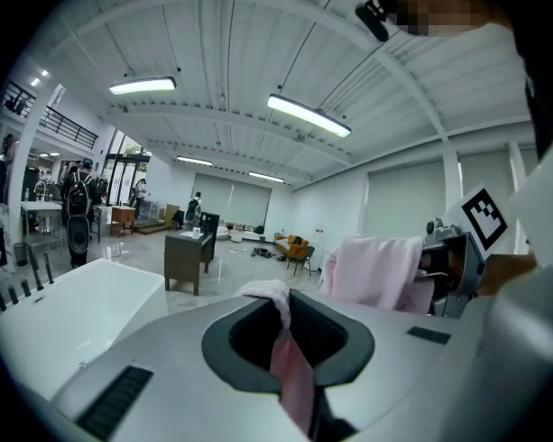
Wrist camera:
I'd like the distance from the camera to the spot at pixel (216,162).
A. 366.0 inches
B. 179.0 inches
B. 179.0 inches
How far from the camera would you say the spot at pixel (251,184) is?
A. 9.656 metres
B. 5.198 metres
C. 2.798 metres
B. 5.198 metres
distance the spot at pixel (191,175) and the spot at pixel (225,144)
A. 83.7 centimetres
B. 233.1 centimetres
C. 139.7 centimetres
B. 233.1 centimetres
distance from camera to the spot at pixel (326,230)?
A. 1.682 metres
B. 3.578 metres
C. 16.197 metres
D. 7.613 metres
B. 3.578 metres
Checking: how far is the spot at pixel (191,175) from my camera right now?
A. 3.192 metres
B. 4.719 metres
B. 4.719 metres
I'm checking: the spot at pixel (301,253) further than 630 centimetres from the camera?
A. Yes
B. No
B. No
